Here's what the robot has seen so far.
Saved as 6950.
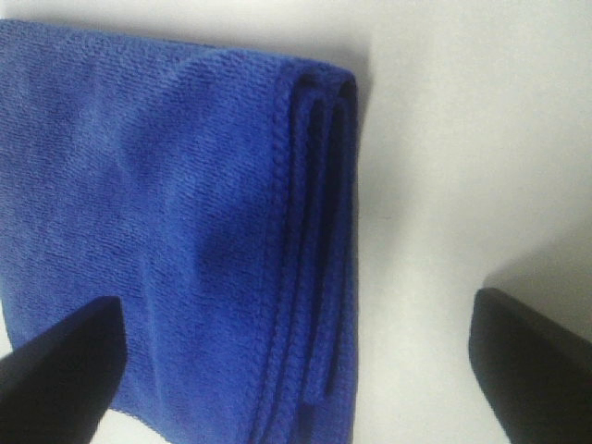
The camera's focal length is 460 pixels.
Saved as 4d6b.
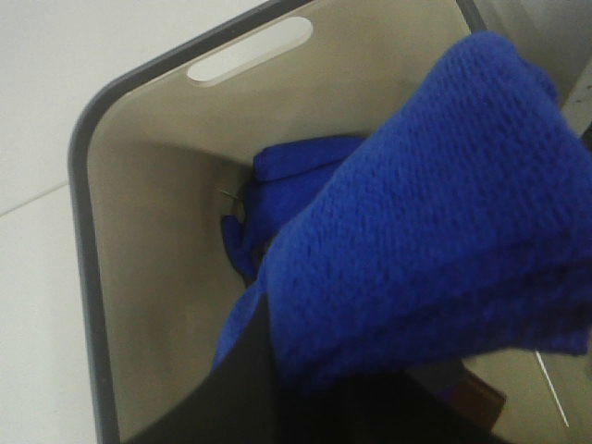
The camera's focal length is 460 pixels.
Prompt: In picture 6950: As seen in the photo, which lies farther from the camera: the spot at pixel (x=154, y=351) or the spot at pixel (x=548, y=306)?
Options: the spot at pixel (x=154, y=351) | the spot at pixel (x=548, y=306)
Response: the spot at pixel (x=154, y=351)

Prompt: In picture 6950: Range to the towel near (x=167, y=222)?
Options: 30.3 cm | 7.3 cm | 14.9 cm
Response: 14.9 cm

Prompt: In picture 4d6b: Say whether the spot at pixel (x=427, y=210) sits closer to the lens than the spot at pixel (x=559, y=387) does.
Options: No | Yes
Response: Yes

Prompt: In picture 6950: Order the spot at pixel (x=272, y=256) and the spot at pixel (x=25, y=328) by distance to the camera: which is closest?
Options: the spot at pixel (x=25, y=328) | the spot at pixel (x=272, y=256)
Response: the spot at pixel (x=272, y=256)

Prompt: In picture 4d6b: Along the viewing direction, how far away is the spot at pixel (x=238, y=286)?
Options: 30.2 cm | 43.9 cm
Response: 43.9 cm

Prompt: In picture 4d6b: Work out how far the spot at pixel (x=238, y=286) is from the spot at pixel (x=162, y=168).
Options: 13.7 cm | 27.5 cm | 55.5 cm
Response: 13.7 cm

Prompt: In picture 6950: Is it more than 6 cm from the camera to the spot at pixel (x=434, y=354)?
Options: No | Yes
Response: Yes

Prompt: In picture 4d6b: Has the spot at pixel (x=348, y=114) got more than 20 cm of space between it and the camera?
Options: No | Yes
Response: Yes

